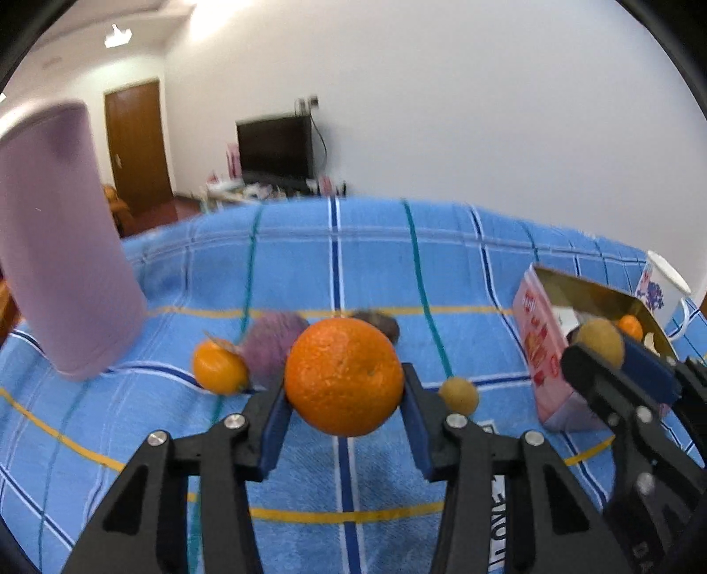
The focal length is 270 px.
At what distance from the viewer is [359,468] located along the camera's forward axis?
12.7cm

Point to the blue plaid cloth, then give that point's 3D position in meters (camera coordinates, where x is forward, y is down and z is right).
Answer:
(376, 247), at (0.253, -0.052, 0.029)

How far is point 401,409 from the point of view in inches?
3.93

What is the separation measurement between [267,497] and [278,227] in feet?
0.756

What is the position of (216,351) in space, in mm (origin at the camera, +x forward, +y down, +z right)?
(151, 31, -79)

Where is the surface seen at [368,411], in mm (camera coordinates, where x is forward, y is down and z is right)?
(86, 37, 7)

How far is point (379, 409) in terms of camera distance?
3.45 inches

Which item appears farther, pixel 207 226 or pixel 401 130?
pixel 401 130

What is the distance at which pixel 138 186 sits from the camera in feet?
9.255

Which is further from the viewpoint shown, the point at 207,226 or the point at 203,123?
the point at 203,123

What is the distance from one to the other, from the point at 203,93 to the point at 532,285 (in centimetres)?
322.6

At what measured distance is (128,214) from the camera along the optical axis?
7.087 feet

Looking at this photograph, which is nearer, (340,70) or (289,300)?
(289,300)

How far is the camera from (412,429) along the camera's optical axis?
85 millimetres

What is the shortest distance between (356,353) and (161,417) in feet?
0.465

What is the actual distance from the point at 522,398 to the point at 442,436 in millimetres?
134

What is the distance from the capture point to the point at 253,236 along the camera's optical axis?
25.1 cm

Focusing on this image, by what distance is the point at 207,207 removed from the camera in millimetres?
2099
